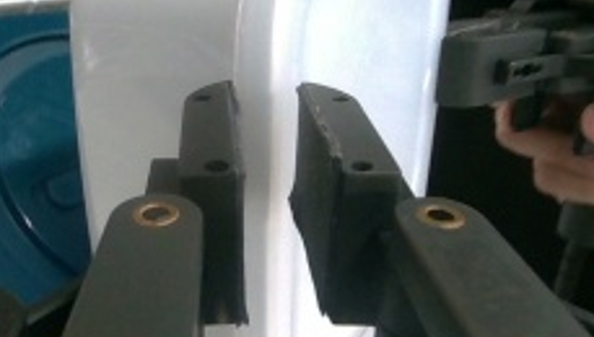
Operator: How far from the camera would you say pixel <553, 47> is, in mm? Roughly is fine. Reply in plain English.
Robot: Seen from the camera, pixel <553, 47> lies at a depth of 210 mm.
Operator: Work out whether pixel <118, 239> or pixel <520, 16> is the more distant one. Reply in plain English.
Robot: Of pixel <118, 239> and pixel <520, 16>, the one sitting further away is pixel <520, 16>.
Operator: How far is pixel <118, 239> to pixel <457, 252>, in mm? Roughly is fine. Reply in plain English.
Robot: The straight-line distance between pixel <118, 239> and pixel <457, 252> is 40 mm.
